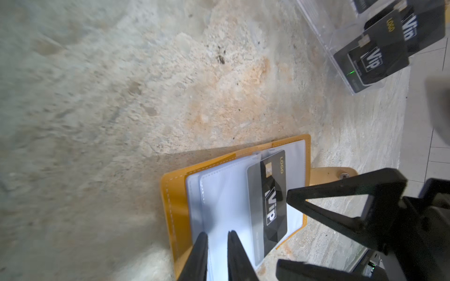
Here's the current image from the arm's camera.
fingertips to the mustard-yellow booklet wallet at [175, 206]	3 cm.
